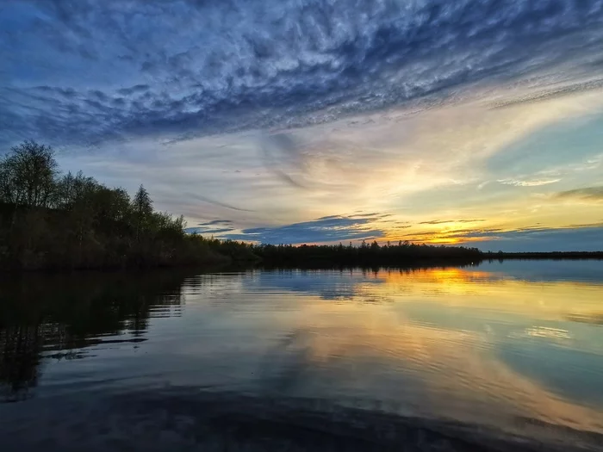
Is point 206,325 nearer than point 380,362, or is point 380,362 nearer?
point 380,362

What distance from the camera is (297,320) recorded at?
775 inches

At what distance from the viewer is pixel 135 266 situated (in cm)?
7900

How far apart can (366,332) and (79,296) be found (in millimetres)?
21407

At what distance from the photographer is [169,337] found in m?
16.0

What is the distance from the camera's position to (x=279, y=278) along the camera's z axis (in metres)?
54.9

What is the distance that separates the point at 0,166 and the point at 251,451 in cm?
6834

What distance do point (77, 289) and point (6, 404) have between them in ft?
95.2

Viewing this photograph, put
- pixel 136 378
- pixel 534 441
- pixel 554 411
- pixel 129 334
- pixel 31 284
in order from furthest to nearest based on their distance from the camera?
1. pixel 31 284
2. pixel 129 334
3. pixel 136 378
4. pixel 554 411
5. pixel 534 441

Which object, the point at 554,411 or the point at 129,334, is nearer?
the point at 554,411

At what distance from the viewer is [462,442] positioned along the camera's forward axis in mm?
7012

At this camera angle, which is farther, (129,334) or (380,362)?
(129,334)

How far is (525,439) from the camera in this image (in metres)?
7.25

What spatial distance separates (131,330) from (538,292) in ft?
98.2

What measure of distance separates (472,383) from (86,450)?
825cm

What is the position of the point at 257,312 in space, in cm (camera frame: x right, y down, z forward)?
(-225, 446, 2275)

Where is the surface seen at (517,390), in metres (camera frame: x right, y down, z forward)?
(4.92, 3.75, 10.02)

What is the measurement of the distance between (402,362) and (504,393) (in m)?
3.10

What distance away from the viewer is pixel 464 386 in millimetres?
10180

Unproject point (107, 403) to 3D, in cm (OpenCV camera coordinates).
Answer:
(-377, 345, 853)

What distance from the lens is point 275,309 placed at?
77.9ft

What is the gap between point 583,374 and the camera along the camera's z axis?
11.5 m

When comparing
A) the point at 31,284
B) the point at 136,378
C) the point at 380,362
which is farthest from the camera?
the point at 31,284
